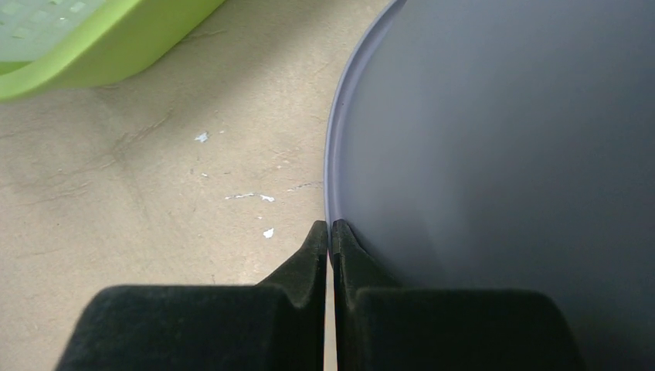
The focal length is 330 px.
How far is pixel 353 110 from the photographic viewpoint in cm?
15.9

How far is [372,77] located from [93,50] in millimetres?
115

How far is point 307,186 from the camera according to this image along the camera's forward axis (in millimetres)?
204

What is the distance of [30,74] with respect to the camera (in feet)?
0.40

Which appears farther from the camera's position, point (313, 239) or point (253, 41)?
point (253, 41)

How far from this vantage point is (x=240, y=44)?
19.8cm

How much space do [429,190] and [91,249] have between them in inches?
8.37

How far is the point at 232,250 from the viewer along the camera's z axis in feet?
0.69

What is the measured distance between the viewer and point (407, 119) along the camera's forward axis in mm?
152

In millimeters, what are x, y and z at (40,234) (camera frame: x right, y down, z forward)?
(-190, 29, 213)

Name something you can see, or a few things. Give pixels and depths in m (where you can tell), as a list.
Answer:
- green basket (100, 46): 0.127 m
- grey container wall (502, 139)

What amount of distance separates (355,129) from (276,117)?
65 millimetres

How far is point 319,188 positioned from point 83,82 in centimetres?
12.9

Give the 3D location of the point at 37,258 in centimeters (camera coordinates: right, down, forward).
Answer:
(-19.3, 4.5, 21.4)

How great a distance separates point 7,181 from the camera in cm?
21.0

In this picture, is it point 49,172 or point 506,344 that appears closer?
point 506,344

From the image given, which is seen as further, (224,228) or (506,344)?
(224,228)

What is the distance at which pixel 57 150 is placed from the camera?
20.8 centimetres
